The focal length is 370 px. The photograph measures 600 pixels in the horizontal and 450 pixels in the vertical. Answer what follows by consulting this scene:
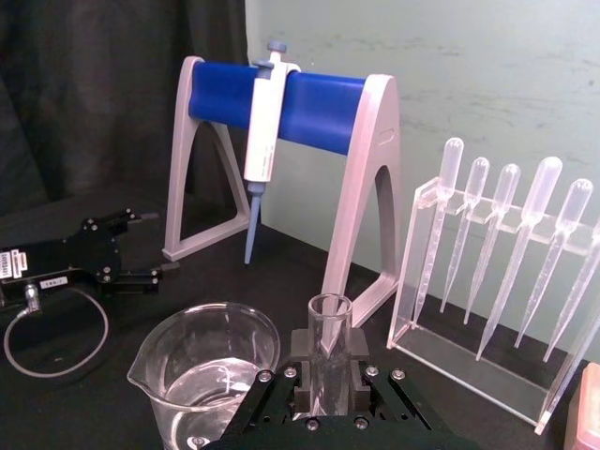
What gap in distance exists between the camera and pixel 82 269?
0.34 meters

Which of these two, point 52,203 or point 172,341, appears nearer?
point 172,341

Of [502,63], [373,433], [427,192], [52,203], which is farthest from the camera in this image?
[52,203]

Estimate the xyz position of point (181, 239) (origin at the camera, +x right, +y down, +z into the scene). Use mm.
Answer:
(-195, 23, 609)

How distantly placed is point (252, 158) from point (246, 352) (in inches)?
7.40

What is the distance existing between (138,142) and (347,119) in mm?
599

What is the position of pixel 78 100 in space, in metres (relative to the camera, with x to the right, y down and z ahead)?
(-0.412, -0.233, 0.682)

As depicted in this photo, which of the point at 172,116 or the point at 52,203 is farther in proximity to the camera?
the point at 172,116

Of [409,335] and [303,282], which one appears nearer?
[409,335]

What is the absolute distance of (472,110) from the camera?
63.3cm

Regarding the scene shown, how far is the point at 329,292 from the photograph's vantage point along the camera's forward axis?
14.39 inches

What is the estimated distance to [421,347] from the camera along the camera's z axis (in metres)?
0.40

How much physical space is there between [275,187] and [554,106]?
650 millimetres

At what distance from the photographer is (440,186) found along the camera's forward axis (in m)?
0.32

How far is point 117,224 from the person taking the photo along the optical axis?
40.1cm

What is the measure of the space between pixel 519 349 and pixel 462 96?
42.8 cm

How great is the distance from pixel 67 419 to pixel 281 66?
0.38 m

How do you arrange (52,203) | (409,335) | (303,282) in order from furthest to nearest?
(52,203), (303,282), (409,335)

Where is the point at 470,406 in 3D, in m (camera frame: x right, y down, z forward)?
(0.161, 0.170, 0.344)

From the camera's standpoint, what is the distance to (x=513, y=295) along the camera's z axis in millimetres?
724

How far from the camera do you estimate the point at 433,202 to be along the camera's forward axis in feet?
1.03

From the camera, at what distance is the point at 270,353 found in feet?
0.87

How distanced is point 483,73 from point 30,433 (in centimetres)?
74.1
